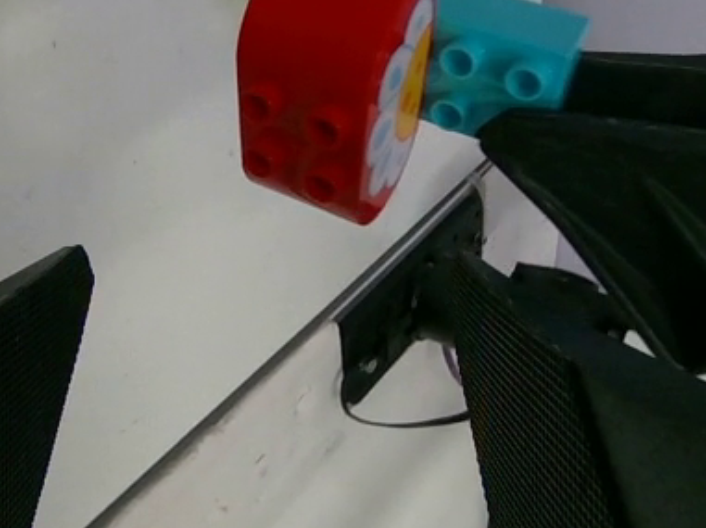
<question>To slide the teal lego seen at (504, 50) away from the red lego seen at (336, 41), which way do I push it, left or right, from the camera's view?</question>
<answer>right</answer>
<question>If a robot asked for the leftmost of the teal lego seen at (504, 50) and the red lego seen at (336, 41) picked the teal lego seen at (504, 50), did it make a mistake?</question>
<answer>yes</answer>
